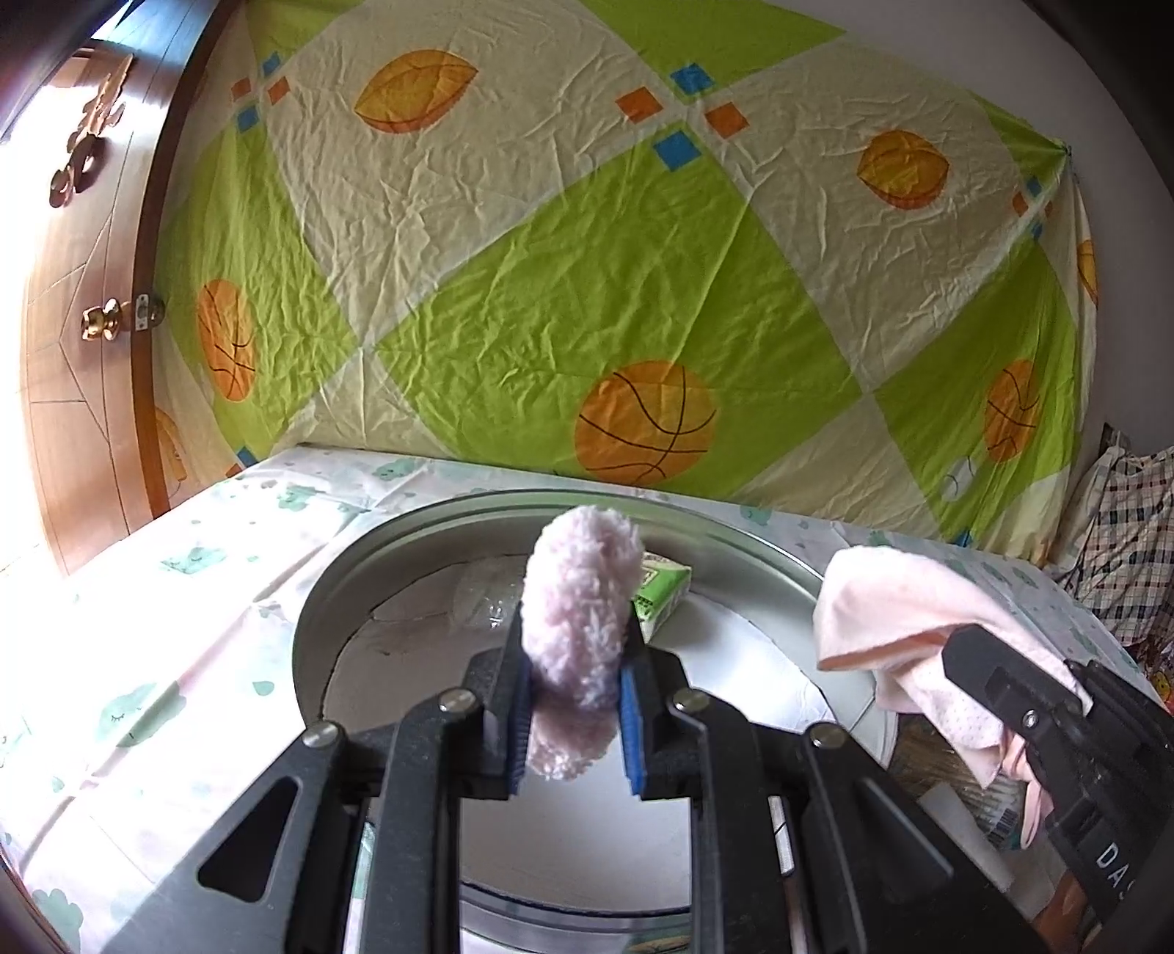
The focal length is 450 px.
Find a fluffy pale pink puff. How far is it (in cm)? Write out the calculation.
Pixel: (585, 571)
Edge pixels: (522, 634), (621, 650)
Apparent size = sqrt((621 - 522)^2 + (650 - 634)^2) = 100 px
True size: about 2.2 cm
Depth = focal length * true size / apparent size = 450 * 2.2 / 100 = 9.9 cm
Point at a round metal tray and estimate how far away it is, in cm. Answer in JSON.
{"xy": [577, 866], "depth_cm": 12.8}
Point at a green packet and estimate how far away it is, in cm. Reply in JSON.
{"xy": [666, 577], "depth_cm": 27.4}
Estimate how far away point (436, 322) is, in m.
0.421
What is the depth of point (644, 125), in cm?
32.3
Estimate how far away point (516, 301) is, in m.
0.408
